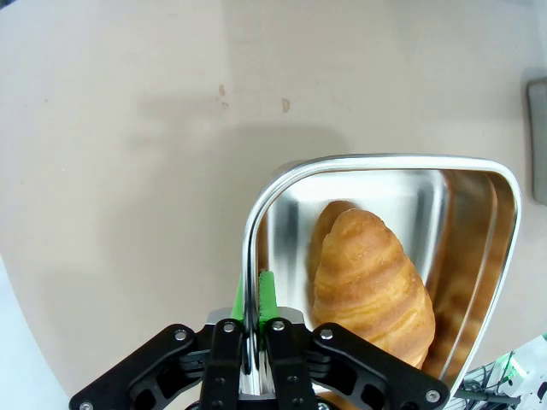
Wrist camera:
Operator: Estimate the distance between the camera and pixel x=82, y=239.
Robot: Approximately 292 mm.
Operator: Work out which of pixel x=236, y=53 and pixel x=107, y=285 is closer to the camera.
Robot: Pixel x=236, y=53.
Operator: How far into the scene is pixel x=102, y=272, counting from the camera?
Robot: Approximately 303 mm.
Operator: What distance is pixel x=183, y=102 from the camera at?
Robot: Approximately 262 mm.
